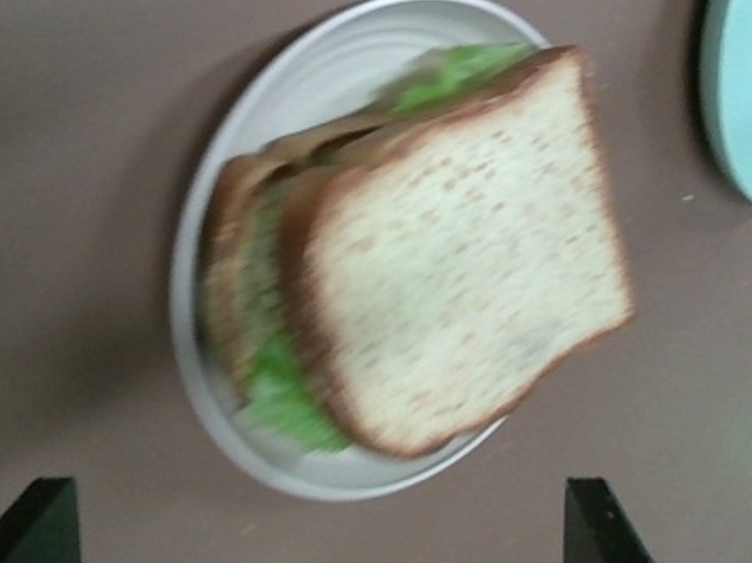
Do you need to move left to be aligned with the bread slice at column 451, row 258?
No
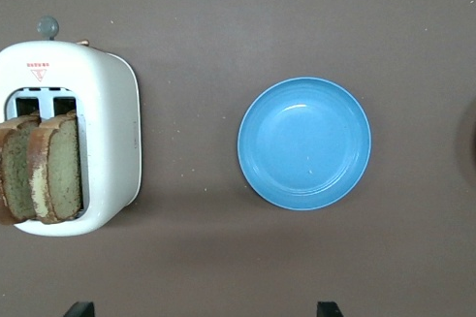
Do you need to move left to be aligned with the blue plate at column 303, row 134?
No
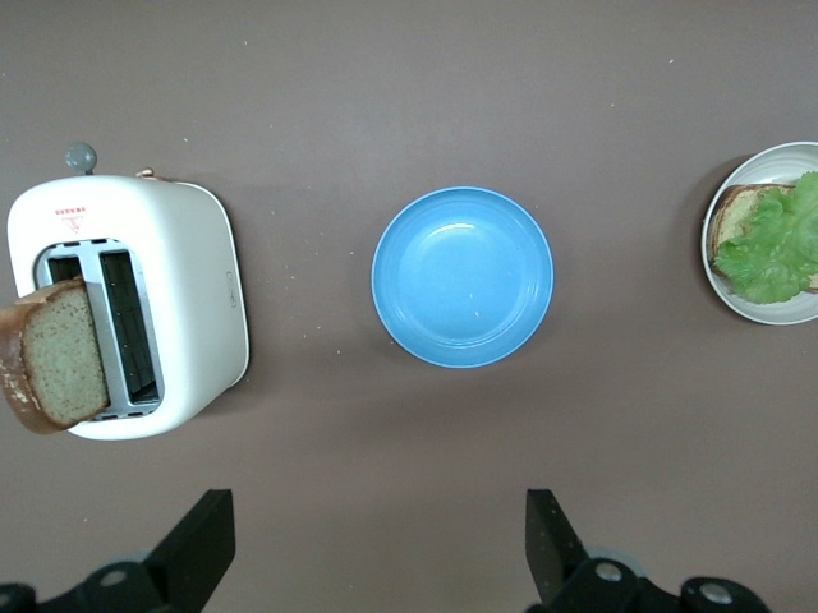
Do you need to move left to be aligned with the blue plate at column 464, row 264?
No
